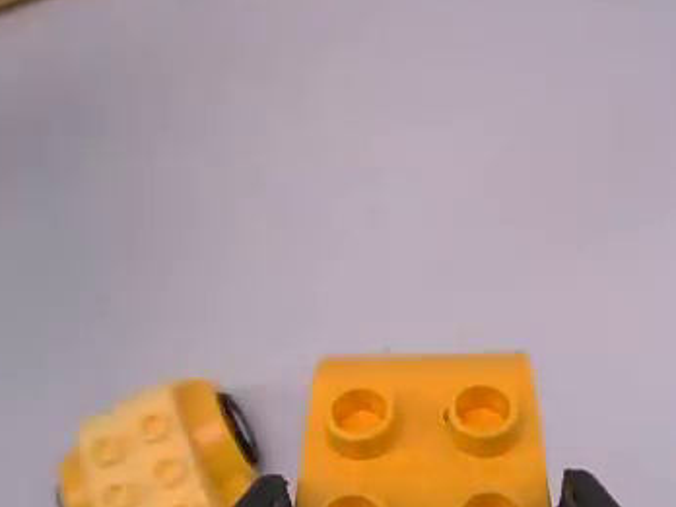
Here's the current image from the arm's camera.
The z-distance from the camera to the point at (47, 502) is 11.1 inches.
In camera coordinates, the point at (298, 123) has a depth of 14.3 inches.
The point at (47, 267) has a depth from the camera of 13.6 inches.
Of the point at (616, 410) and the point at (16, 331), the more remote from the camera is the point at (16, 331).
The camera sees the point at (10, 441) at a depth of 11.8 inches.
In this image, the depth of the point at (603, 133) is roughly 12.8 inches.
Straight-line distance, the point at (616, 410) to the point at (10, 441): 8.7 inches.
